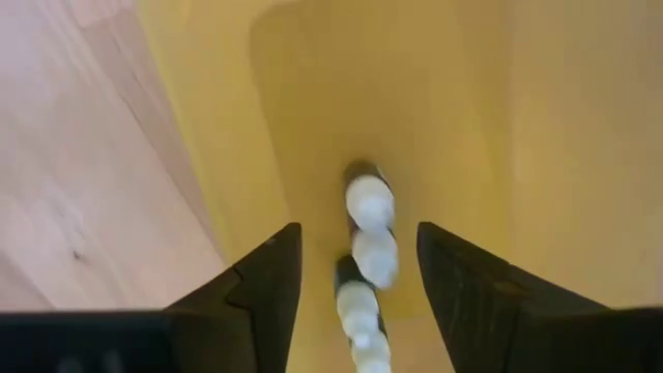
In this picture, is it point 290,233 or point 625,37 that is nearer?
point 290,233

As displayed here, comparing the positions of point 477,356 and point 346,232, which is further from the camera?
point 346,232

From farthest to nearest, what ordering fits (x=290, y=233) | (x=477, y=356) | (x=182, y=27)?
1. (x=182, y=27)
2. (x=290, y=233)
3. (x=477, y=356)

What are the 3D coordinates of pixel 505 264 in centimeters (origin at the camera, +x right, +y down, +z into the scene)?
(3.7, 1.7, 7.1)

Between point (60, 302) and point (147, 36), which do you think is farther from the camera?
point (60, 302)

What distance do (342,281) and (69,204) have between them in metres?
0.132

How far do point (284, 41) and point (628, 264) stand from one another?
0.692 feet

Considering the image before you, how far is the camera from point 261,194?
15.6 centimetres

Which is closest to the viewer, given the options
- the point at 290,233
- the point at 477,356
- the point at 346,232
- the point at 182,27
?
the point at 477,356

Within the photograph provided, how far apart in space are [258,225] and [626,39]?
0.180m

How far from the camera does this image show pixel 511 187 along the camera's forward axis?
0.527 ft

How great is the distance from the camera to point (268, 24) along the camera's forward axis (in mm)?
132

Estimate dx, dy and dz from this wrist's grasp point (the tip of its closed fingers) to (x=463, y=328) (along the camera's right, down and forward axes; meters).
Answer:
(0.019, 0.014, -0.034)

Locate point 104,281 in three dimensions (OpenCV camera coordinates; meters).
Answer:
(-0.117, 0.048, 0.169)

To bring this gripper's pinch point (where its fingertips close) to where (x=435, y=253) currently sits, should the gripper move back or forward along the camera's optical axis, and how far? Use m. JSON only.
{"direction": "back", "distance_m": 0.021}

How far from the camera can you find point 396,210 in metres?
0.162

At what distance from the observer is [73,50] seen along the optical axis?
132 millimetres

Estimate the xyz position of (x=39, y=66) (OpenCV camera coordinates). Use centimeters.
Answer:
(-11.8, -4.9, 13.3)

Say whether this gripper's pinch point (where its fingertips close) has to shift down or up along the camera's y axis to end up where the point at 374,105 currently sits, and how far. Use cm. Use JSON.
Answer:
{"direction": "up", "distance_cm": 5.4}

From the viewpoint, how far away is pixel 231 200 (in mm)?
157

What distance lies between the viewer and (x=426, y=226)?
99mm

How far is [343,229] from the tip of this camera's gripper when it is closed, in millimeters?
56

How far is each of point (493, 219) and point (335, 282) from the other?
0.086 metres

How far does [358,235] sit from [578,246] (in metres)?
0.127

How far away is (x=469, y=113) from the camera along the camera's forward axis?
0.484ft

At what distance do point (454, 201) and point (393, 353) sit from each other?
99 mm

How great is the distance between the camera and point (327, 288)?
177 mm
